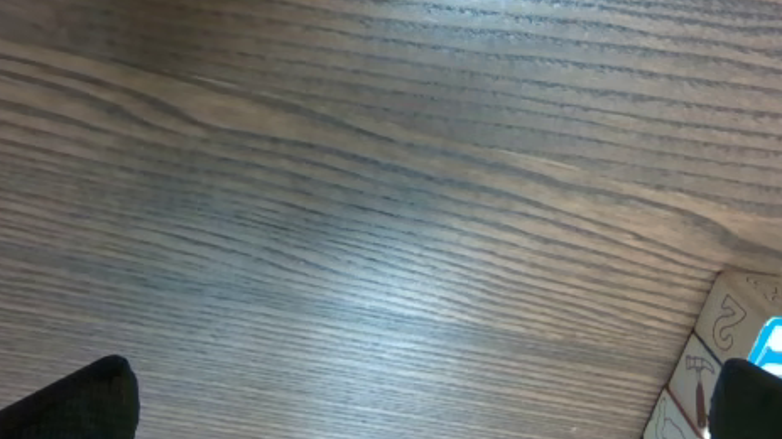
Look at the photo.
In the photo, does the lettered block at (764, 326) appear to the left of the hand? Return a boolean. False
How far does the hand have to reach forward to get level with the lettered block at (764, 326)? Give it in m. 0.081 metres
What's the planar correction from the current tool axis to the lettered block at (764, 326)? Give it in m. Right 0.123 metres / down 0.053 metres
